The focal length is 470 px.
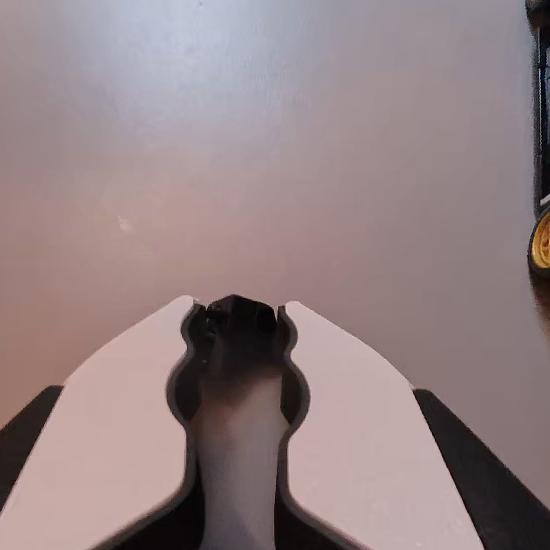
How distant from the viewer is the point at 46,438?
0.075 meters

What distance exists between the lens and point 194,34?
0.582 feet

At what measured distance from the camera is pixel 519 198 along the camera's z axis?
0.168m

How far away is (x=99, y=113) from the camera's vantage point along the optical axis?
16.5 cm

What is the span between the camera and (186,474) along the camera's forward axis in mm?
70
